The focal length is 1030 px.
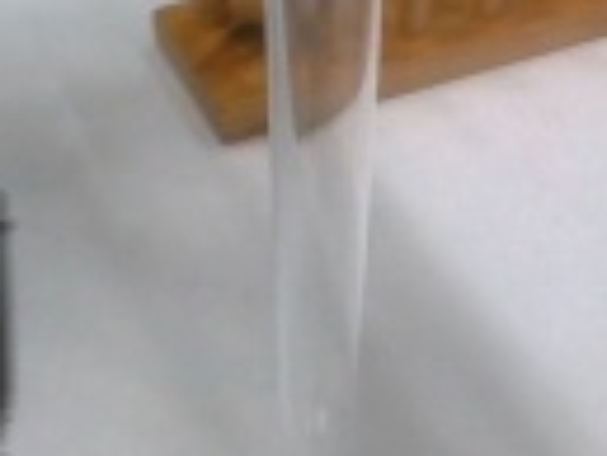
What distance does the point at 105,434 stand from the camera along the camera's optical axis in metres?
0.25

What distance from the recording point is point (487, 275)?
0.957ft

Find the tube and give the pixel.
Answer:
(322, 176)

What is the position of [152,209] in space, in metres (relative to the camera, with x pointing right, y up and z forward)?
(-0.046, 0.006, 0.311)

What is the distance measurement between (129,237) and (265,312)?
0.05 metres

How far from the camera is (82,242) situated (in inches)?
11.85

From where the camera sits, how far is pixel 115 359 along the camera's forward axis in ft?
0.88

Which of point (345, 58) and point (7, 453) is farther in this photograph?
point (7, 453)

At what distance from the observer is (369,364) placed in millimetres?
269

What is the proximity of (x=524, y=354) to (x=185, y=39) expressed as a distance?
160mm

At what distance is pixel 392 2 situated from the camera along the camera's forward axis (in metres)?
0.36

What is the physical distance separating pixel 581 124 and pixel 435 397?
0.415ft

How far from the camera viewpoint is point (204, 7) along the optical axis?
0.35m

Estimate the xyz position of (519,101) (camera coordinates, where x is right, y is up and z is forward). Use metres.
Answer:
(0.072, 0.043, 0.351)

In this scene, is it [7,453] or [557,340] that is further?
[557,340]

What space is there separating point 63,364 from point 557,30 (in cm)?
21.1

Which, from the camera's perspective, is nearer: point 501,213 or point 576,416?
point 576,416

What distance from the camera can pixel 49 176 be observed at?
322mm
